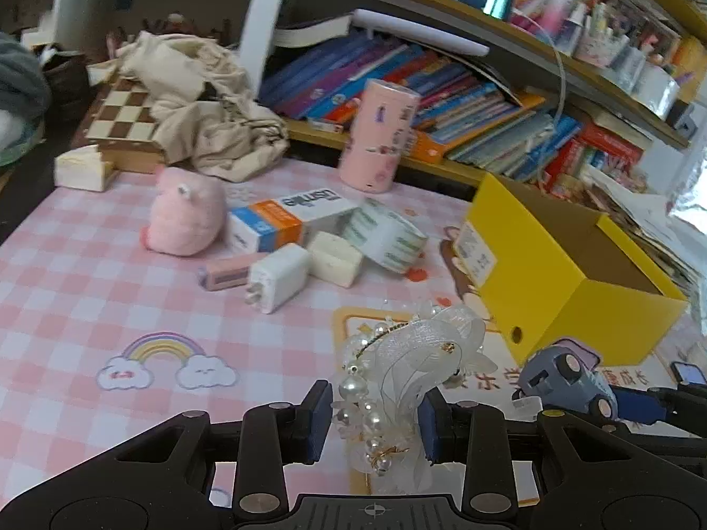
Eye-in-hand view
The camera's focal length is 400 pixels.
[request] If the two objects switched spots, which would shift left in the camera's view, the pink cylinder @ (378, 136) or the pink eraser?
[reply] The pink cylinder
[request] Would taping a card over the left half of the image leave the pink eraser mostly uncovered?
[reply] No
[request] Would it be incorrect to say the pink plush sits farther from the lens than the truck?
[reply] No
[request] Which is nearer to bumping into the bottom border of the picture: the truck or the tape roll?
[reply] The truck
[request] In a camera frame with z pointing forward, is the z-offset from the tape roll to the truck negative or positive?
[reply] Negative
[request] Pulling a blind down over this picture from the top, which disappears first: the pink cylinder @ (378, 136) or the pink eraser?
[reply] The pink cylinder
